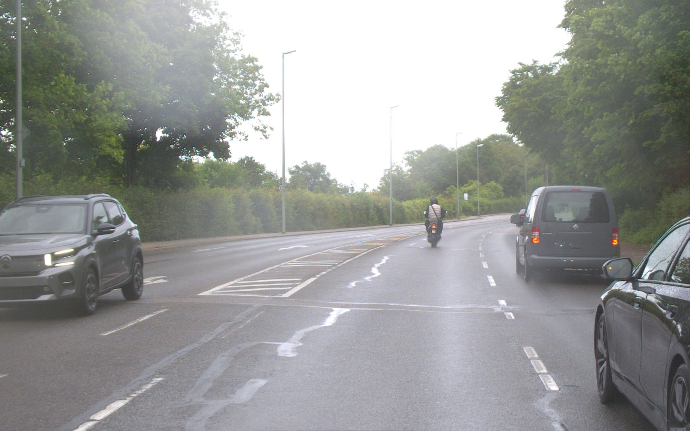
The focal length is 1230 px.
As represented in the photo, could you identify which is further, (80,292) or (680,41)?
(680,41)

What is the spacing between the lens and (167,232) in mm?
49495

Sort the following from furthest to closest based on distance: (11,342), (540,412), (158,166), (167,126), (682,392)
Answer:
(158,166), (167,126), (11,342), (540,412), (682,392)

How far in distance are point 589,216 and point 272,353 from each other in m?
11.3

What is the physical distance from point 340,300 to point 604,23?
22.8 meters

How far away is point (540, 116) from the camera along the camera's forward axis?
67.7m

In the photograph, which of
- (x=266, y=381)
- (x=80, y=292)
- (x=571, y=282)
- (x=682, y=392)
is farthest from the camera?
(x=571, y=282)

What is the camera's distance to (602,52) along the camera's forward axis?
42795mm

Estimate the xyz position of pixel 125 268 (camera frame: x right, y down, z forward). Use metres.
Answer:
(-2.83, 0.74, 16.05)

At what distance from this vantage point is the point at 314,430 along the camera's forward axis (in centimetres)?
832

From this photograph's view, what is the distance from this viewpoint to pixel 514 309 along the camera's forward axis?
1788cm

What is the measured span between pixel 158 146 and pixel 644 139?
23443 mm

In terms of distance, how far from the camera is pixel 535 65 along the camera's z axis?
71.9 meters

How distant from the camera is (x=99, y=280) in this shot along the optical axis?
16.0 meters

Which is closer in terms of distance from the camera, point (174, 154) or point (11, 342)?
point (11, 342)

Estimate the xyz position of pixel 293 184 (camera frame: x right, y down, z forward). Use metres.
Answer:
(-2.76, -1.47, 68.80)

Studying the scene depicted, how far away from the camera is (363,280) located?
22.7 meters

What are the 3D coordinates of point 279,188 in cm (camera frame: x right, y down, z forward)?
(-382, -135, 7392)

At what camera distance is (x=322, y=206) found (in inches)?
3140

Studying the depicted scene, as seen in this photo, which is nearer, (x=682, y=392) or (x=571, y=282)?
(x=682, y=392)

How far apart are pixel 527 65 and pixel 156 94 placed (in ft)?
101

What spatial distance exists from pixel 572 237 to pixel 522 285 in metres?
1.27

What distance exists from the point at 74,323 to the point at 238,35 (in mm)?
42016
